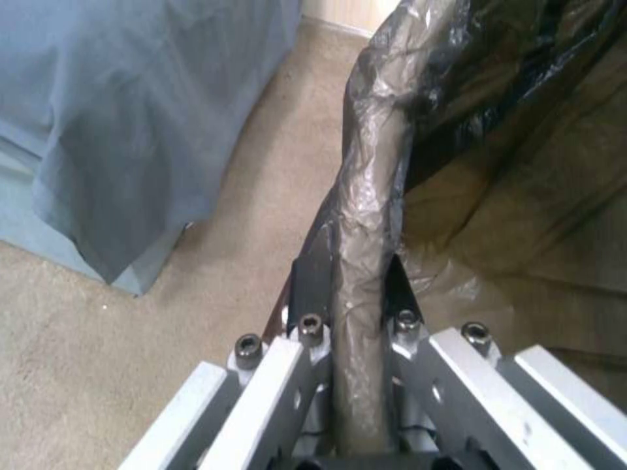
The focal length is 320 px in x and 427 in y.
<question>Find the depth of the spot at [123, 211].</question>
<answer>0.313 meters</answer>
<question>Find the depth of the spot at [172, 34].</question>
<answer>0.301 meters</answer>
<question>Find the depth of the spot at [125, 147].</question>
<answer>0.284 meters</answer>
<question>Find the depth of the spot at [328, 29].</question>
<answer>0.955 meters</answer>
<question>Find the depth of the spot at [209, 239].</question>
<answer>0.540 meters</answer>
<question>Find the depth of the spot at [189, 190].</question>
<answer>0.361 meters</answer>
<question>Give me the range from the camera to the spot at [17, 282].</question>
<answer>0.458 meters</answer>
